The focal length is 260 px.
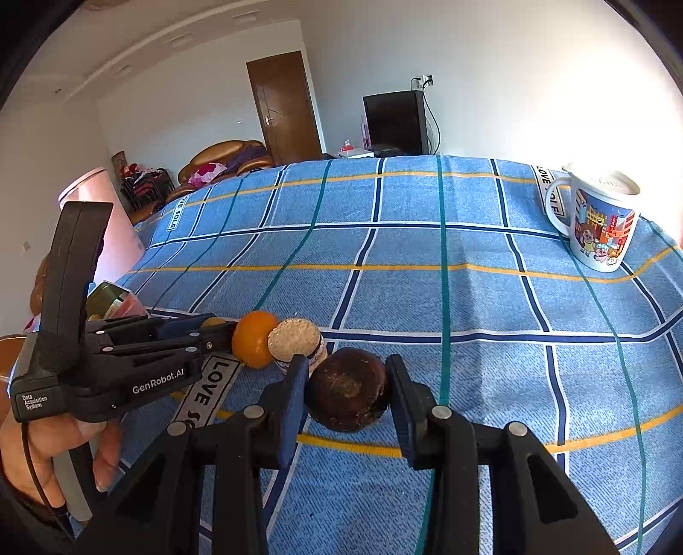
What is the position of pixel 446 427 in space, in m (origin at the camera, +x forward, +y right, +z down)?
(0.066, 0.030, 0.039)

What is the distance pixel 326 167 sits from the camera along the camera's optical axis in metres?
0.35

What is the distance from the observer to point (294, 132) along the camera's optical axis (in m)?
3.69

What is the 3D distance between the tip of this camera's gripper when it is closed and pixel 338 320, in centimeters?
7.0

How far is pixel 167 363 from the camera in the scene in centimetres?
10.4

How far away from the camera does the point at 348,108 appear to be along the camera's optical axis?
2417 millimetres

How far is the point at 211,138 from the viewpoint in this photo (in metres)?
3.18

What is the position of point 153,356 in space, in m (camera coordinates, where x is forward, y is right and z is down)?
(0.109, -0.102, 0.033)

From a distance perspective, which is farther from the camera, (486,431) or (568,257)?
(568,257)

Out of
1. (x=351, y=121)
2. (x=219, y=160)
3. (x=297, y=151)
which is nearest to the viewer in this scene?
(x=351, y=121)

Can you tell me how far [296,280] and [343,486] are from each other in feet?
0.60

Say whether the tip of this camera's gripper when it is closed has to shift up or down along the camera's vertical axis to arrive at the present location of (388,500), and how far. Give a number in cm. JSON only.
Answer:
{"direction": "down", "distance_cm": 6.2}

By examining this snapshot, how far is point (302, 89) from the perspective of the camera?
128.00 inches

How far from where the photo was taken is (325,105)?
311.2cm

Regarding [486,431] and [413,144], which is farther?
[413,144]

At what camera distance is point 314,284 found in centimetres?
23.5

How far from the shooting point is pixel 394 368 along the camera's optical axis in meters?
0.10

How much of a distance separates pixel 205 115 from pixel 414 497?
14.998 ft

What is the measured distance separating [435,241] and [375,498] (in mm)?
232

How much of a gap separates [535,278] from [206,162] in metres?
3.94

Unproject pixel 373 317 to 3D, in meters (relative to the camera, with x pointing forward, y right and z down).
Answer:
(0.193, 0.021, 0.017)

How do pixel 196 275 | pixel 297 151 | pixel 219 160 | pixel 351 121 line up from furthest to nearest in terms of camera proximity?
pixel 297 151 → pixel 219 160 → pixel 351 121 → pixel 196 275

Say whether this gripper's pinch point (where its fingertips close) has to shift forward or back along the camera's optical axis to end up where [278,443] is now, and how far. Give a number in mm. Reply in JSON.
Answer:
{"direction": "back", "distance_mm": 65}

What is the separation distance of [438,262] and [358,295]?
80 millimetres

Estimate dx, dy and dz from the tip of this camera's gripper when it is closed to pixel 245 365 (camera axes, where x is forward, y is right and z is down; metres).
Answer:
(0.048, -0.074, 0.016)

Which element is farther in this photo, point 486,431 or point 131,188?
point 131,188
